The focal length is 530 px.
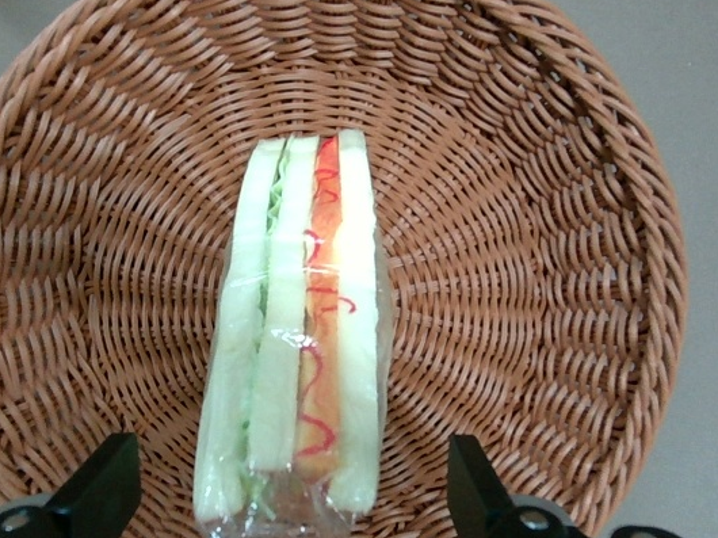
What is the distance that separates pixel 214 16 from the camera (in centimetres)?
20.9

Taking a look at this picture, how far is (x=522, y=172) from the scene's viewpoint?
9.67 inches

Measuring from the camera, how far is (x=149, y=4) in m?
0.20

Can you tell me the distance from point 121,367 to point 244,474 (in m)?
0.14

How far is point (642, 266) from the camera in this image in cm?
21.6

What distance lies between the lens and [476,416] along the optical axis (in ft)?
0.84

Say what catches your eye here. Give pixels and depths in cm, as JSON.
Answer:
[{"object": "basket", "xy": [550, 213], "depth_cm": 24.3}, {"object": "sandwich", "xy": [293, 376], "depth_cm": 14.8}]

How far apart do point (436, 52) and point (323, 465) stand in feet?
0.57

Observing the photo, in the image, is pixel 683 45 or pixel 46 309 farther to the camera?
pixel 683 45

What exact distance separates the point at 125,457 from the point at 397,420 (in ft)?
0.47

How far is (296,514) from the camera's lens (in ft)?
0.44

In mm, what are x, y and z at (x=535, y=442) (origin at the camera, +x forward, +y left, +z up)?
(243, -81, -80)

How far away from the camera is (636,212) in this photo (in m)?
0.21

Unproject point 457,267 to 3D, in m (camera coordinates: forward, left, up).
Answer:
(0.246, -0.045, 0.001)

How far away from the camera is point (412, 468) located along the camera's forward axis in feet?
0.83

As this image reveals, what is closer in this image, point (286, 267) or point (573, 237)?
point (286, 267)

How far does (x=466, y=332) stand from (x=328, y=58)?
14.1 centimetres

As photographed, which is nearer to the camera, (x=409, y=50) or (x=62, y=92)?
(x=62, y=92)
